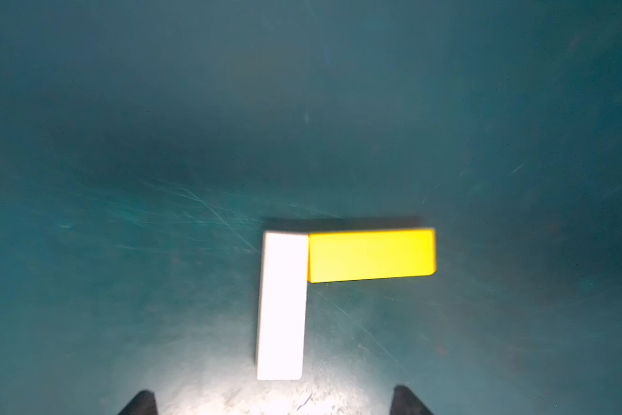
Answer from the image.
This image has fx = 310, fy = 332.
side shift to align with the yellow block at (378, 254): right: 7.0 cm
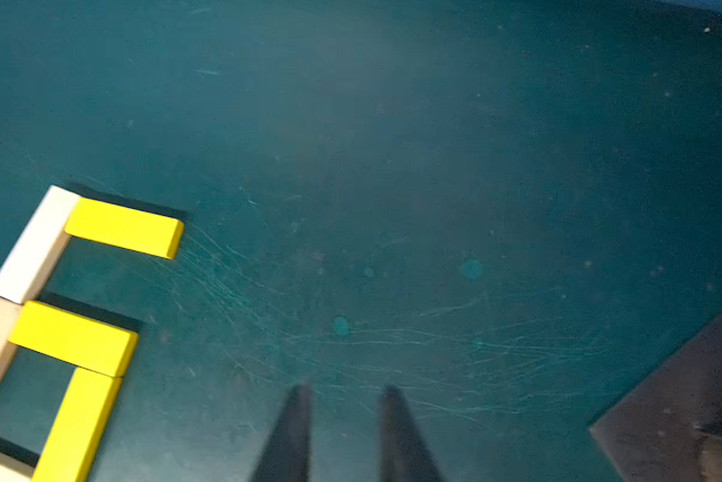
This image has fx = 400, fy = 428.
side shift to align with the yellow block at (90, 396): left: 18.4 cm
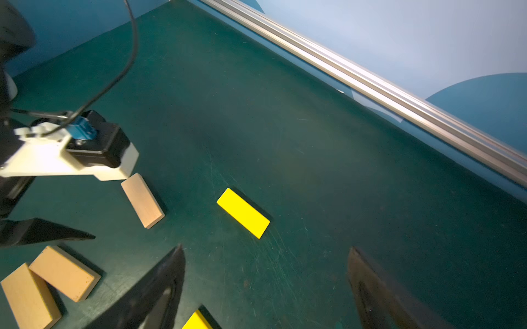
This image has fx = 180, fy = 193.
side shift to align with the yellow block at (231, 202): left: 5.6 cm
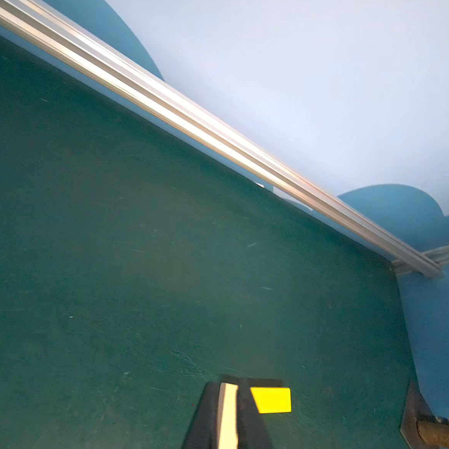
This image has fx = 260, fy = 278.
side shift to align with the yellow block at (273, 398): right: 6.6 cm
